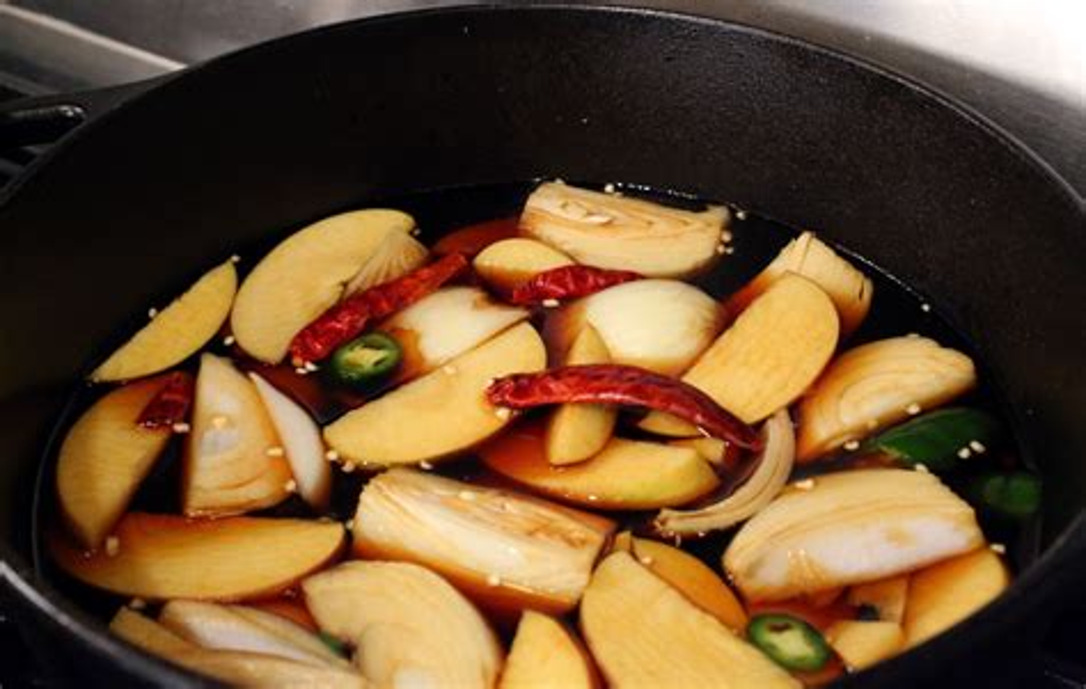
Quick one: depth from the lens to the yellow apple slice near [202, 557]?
0.54 metres

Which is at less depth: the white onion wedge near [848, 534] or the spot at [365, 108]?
the white onion wedge near [848, 534]

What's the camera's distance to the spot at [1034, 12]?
0.59 metres

